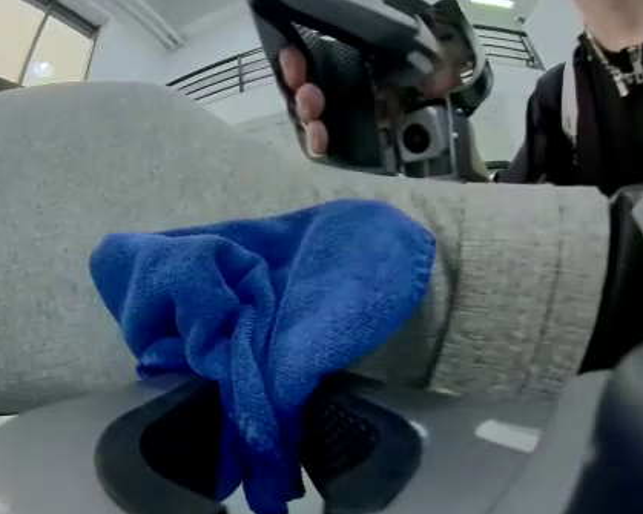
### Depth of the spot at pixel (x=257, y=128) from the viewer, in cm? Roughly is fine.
The spot at pixel (x=257, y=128) sits about 307 centimeters away.

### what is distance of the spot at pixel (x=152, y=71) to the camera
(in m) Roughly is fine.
Somewhere near 2.68 meters.

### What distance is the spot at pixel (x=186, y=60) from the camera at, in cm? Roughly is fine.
I'd estimate 287 centimeters.

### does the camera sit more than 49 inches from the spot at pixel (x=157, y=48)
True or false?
true

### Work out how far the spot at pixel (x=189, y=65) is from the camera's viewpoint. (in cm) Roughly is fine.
Roughly 287 centimeters.

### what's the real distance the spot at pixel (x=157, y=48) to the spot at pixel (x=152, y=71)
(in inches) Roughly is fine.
The distance is about 23 inches.

